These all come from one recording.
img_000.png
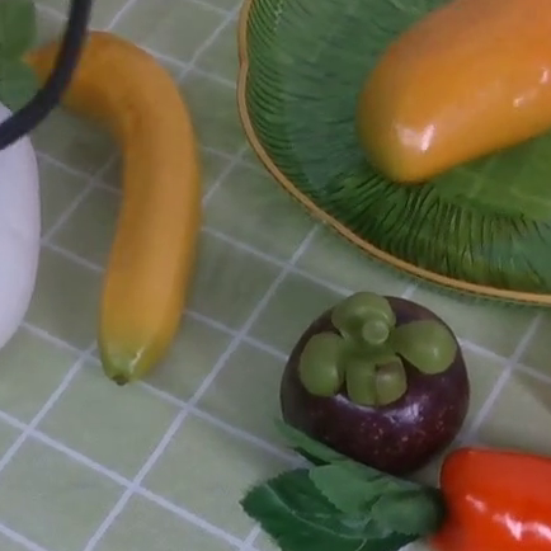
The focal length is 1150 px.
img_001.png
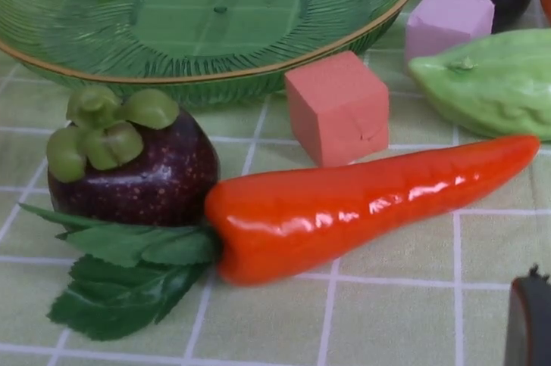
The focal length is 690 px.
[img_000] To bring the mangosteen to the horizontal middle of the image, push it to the left.
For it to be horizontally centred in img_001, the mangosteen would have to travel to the right.
